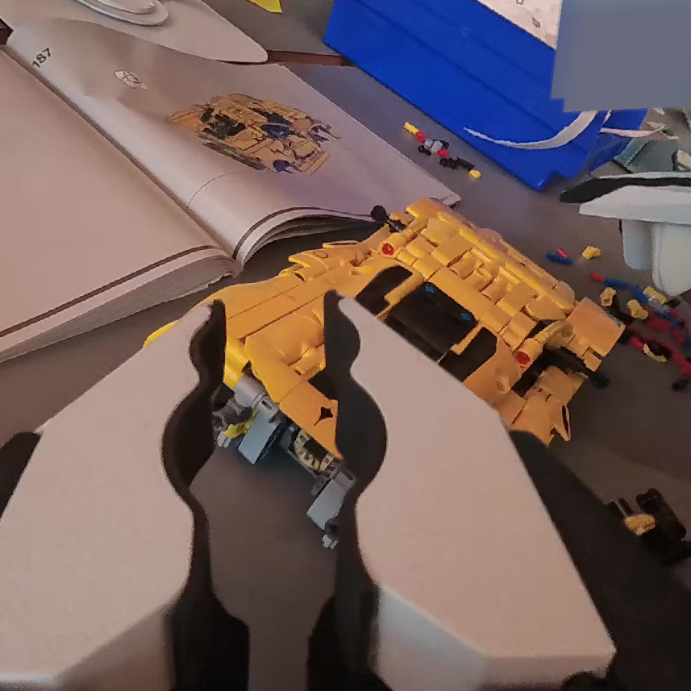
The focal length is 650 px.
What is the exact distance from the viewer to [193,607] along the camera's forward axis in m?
0.07

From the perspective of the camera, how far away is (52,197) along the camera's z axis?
0.26 meters

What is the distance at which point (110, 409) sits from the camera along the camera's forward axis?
0.10 meters

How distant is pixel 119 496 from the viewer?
8.0cm

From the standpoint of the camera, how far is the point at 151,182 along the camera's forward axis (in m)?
0.30

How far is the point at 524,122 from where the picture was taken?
58.2 centimetres

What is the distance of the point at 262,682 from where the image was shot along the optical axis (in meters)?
0.17

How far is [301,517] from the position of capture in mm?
220
